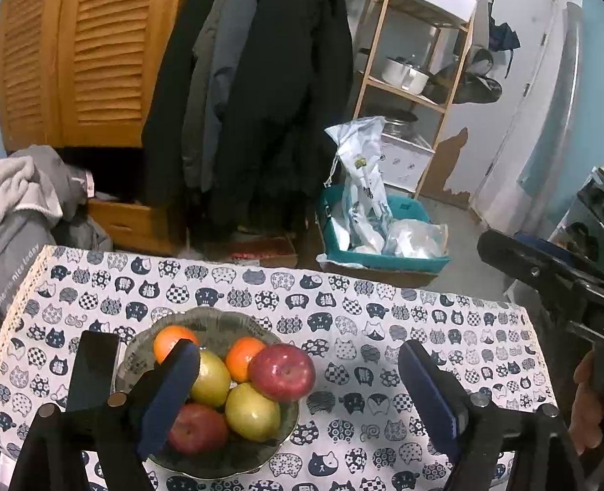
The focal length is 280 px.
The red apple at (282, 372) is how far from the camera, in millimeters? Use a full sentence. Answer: The distance between the lens and the red apple at (282, 372) is 280 mm.
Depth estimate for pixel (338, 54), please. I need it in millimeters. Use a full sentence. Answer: From where the picture was taken, pixel (338, 54) is about 547 mm away.
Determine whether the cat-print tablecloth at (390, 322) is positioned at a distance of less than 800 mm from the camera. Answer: Yes
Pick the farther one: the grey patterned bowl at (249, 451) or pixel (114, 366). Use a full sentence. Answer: Out of the grey patterned bowl at (249, 451) and pixel (114, 366), the one further from the camera is pixel (114, 366).
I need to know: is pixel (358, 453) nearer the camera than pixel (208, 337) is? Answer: Yes
